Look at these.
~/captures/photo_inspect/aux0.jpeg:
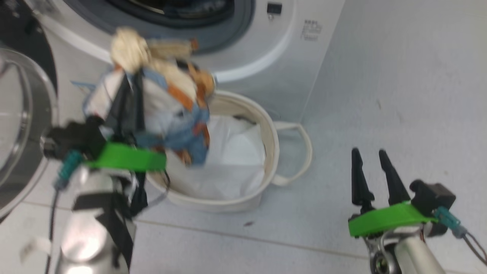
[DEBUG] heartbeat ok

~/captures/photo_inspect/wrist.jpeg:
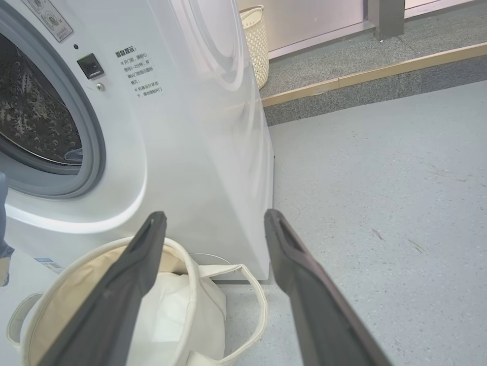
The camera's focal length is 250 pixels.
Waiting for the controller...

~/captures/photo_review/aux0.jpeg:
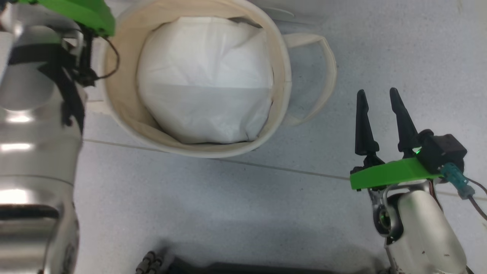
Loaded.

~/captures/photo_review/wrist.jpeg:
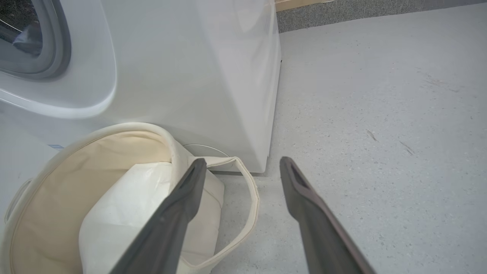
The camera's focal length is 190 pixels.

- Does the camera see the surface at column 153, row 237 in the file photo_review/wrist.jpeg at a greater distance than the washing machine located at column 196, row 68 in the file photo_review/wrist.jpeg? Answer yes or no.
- No
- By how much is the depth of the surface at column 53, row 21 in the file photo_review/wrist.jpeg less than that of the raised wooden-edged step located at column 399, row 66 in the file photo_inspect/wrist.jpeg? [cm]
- 64.7 centimeters
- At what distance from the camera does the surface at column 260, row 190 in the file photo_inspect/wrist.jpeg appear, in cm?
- 56.0 centimeters
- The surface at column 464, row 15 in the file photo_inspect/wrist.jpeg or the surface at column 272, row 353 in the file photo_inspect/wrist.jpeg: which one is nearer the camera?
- The surface at column 272, row 353 in the file photo_inspect/wrist.jpeg
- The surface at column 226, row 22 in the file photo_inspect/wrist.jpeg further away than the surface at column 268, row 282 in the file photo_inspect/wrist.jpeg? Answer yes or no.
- No
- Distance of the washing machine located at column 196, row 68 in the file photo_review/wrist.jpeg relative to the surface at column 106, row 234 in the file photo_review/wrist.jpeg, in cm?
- 34.0 centimeters
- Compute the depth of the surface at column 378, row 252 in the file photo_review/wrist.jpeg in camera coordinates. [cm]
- 29.5 centimeters
